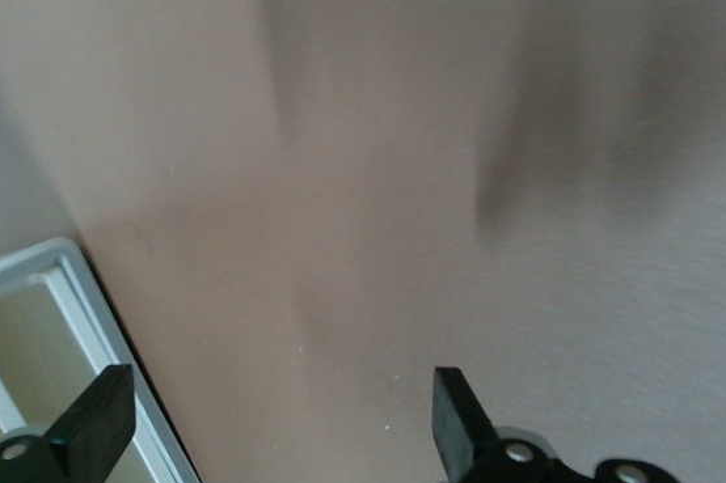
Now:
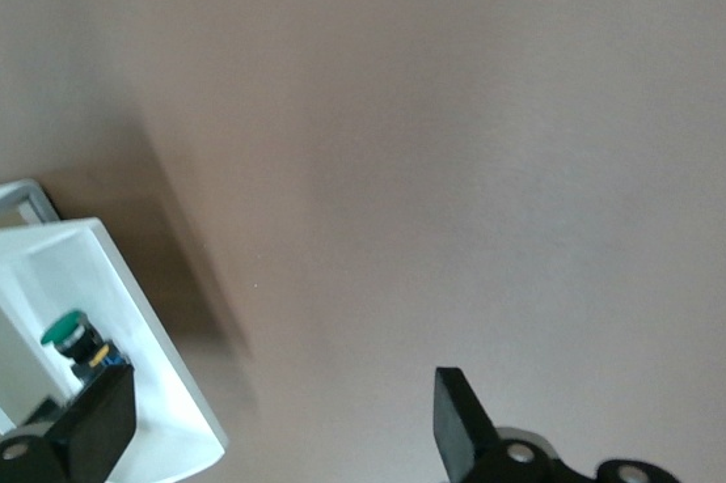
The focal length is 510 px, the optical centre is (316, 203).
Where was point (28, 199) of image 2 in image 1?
[59, 266]
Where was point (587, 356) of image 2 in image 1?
out of view
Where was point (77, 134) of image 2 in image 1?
[120, 169]
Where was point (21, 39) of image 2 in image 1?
[51, 33]
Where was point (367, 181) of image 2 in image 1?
[661, 232]
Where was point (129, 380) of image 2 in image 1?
on the gripper
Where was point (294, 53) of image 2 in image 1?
out of view
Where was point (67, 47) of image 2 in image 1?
[103, 32]
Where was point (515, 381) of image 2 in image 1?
out of view
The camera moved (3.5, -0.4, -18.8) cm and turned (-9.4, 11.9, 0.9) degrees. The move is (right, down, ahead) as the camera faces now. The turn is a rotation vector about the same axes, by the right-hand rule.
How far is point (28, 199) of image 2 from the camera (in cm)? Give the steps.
In image 1: (59, 266)
Lens distortion: small
Without the rotation = (59, 266) rotated by (9.4, -11.9, -0.9) degrees = (-88, 190)
Shift in x = -88 - 28 = -116 px
Pixels from centre = -88 - 316 = -404 px
Depth = (focal length · move right - pixels from centre · move ahead) / shift = (510 · 3.5 - (-404) · (-18.8)) / (-116) = (1785 - 7595.2) / (-116) = -5810.2 / (-116) = 50.1 cm
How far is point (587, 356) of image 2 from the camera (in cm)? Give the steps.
In image 1: out of view, so can't triangulate
Estimated depth ≈ 35.9 cm
